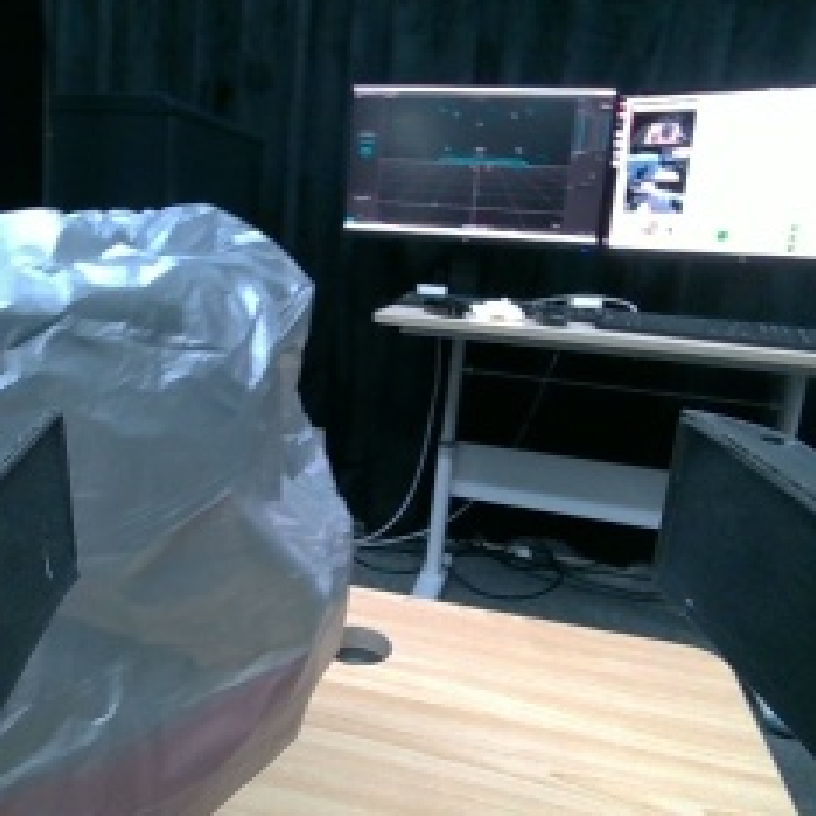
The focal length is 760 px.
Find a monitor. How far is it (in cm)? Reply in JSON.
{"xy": [478, 159], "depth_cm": 177.3}
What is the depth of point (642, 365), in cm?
185.6
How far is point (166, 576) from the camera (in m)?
0.143
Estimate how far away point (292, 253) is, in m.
2.210
